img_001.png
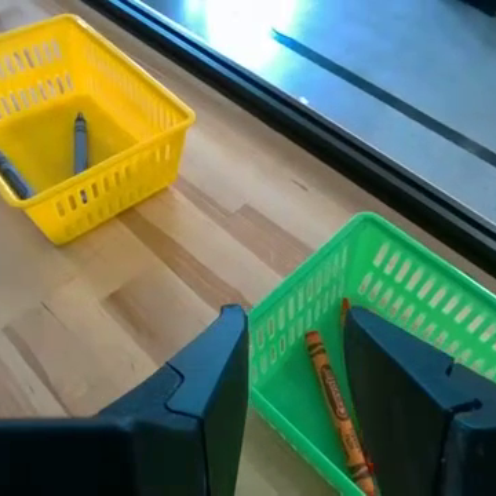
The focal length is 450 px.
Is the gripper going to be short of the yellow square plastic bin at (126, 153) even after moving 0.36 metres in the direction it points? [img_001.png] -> No.
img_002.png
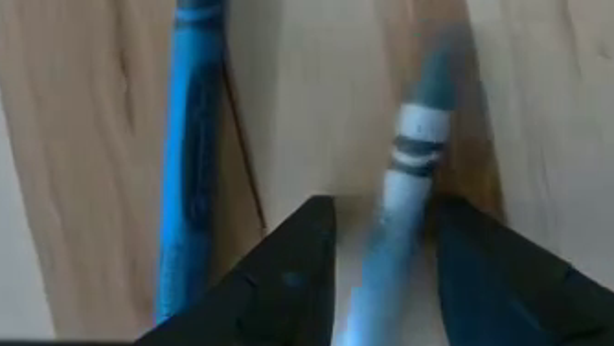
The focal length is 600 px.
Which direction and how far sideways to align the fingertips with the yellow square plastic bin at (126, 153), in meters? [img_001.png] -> 0.084 metres to the left.
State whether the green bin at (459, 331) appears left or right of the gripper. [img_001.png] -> Right.
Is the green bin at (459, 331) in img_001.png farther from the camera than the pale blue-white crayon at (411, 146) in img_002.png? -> Yes.
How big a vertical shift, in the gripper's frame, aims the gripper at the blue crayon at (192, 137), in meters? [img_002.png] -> 0.019 metres up.
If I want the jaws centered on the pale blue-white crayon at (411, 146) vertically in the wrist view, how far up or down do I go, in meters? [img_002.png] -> 0.017 metres up.
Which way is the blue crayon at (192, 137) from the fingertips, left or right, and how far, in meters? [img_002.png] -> 0.034 metres to the left.
